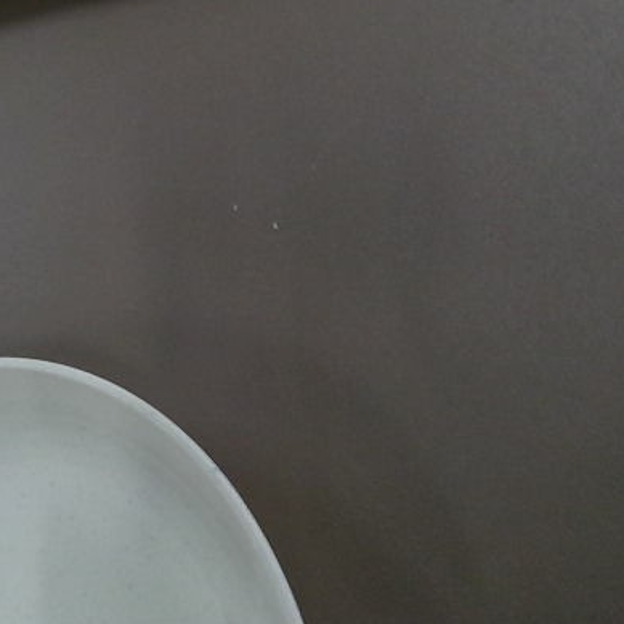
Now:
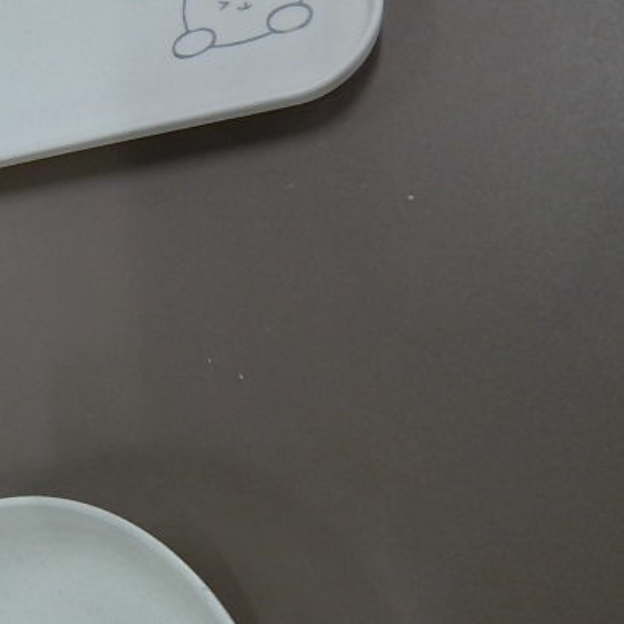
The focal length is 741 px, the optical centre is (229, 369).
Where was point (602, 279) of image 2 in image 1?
out of view
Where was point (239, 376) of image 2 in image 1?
[275, 224]
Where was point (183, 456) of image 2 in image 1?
[195, 325]
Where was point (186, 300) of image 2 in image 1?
[212, 136]
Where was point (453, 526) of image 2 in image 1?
[560, 411]
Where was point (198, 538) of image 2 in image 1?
[207, 428]
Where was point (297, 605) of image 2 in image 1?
[336, 515]
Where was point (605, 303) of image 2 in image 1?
out of view
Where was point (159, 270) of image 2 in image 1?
[180, 101]
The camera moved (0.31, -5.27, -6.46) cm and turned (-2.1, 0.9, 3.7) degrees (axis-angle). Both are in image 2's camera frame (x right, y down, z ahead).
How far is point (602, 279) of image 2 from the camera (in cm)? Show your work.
Same point in image 1: out of view, so can't triangulate
Depth ~ 23.8 cm
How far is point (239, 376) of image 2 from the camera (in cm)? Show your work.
Same point in image 1: (275, 224)
Lens distortion: small
With the camera's turn undone = (275, 224) rotated by (2.1, -0.9, -3.7) degrees = (253, 193)
Parallax in y = 193 - 376 = -183 px
Pixels from centre = 193 - 369 = -176 px
Depth = (focal length * move down - pixels from centre * move ahead) / parallax = (741 * (-5.27) - (-176) * (-6.46)) / (-183) = (-3905.07 - 1136.96) / (-183) = -5042.03 / (-183) = 27.6 cm
